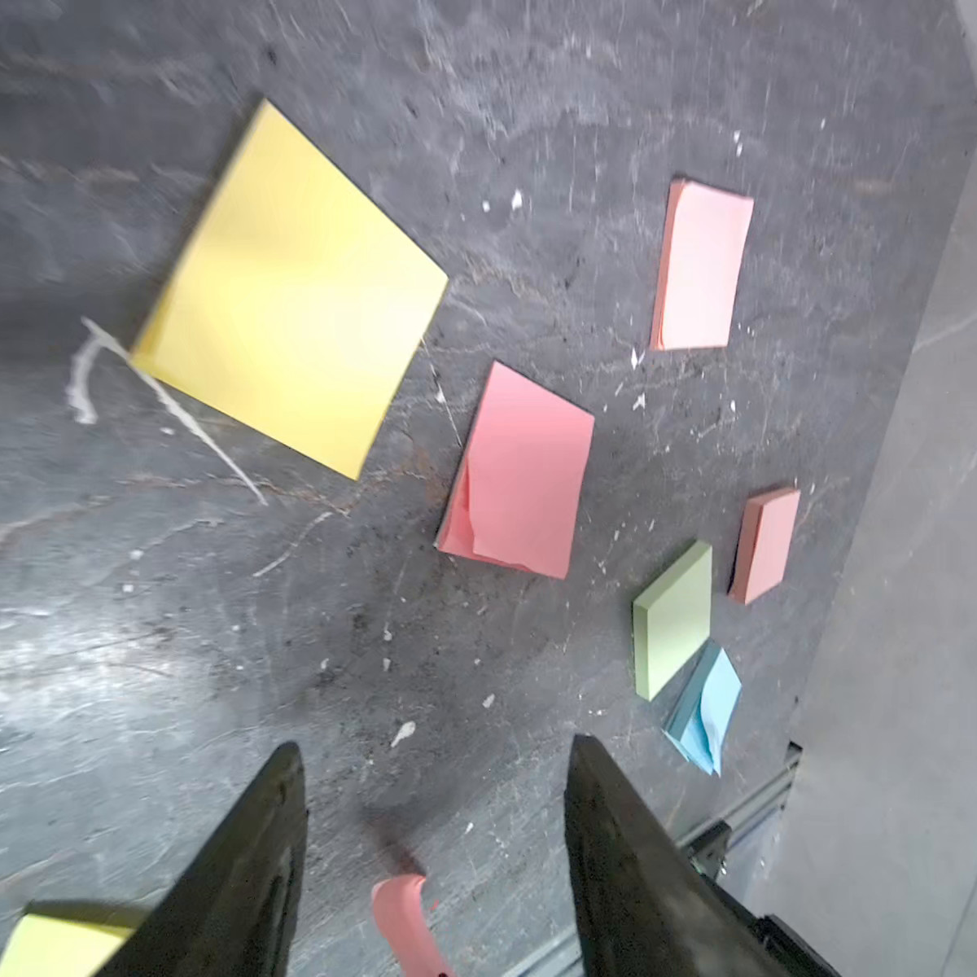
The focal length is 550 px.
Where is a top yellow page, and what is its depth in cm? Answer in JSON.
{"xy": [300, 300], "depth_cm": 16.5}
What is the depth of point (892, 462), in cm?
65.7
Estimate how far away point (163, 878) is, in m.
0.19
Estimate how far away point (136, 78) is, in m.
0.13
